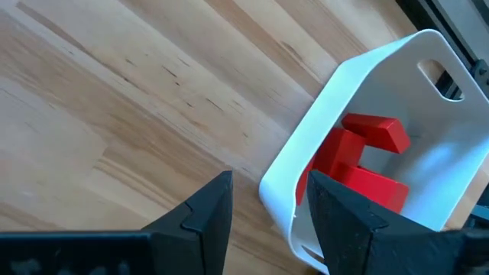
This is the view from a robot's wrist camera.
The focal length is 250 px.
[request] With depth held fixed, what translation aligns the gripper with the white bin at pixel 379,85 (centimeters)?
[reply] 13.1 cm to the right and 1.5 cm up
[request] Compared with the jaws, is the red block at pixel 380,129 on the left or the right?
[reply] Right
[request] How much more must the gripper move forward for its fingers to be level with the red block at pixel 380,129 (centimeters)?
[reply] About 10.9 cm
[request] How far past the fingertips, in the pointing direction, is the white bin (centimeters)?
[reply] About 17.7 cm
